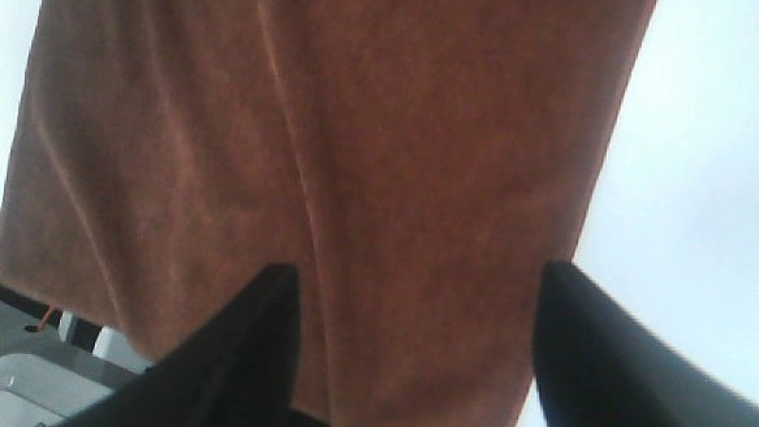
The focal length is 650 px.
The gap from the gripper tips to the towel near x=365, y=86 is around 21.5 cm.
